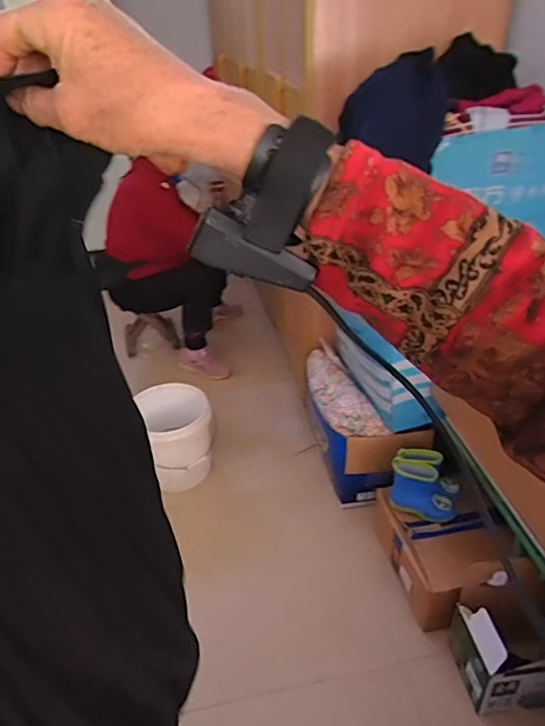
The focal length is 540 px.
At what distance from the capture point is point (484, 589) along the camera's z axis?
3.745 ft

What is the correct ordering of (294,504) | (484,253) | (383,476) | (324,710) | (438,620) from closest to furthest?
(484,253), (324,710), (438,620), (383,476), (294,504)

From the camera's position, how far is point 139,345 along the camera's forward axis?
7.471 feet

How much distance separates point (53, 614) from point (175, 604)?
12.3 cm

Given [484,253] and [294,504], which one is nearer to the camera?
[484,253]

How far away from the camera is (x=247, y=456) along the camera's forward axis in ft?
5.42

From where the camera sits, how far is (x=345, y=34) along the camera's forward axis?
129.4 centimetres

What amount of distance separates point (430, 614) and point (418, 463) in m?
0.34

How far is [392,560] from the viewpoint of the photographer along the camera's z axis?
1.40 metres

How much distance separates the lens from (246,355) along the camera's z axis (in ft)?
6.58

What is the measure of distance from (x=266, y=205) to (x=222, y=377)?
5.993ft

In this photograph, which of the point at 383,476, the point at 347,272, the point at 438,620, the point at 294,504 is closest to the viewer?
the point at 347,272

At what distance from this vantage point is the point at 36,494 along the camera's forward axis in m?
0.30

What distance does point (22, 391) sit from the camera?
28.8 centimetres

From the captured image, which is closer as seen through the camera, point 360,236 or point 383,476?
point 360,236

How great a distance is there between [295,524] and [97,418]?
1292 mm

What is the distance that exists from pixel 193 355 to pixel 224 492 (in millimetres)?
643

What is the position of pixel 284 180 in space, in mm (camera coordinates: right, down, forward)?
(5, -87, 256)

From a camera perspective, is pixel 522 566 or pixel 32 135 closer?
pixel 32 135

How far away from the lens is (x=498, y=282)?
0.818ft

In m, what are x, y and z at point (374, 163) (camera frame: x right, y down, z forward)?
(0.049, -0.095, 0.256)

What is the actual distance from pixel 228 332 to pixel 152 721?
1.63 meters

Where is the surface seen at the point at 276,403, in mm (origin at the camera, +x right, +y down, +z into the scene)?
(15, 157, 2081)
